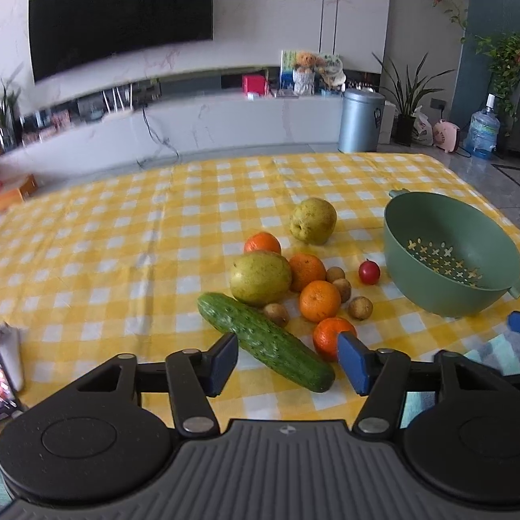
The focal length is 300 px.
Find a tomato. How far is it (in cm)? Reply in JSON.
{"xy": [369, 272], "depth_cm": 35.4}
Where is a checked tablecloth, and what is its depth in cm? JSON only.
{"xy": [106, 240], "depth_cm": 41.0}
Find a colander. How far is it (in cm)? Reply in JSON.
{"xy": [452, 256], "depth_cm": 40.7}
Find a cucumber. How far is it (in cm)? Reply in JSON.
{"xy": [264, 340], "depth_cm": 26.3}
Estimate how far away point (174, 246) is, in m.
0.403
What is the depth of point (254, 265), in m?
0.301
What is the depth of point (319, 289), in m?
0.307
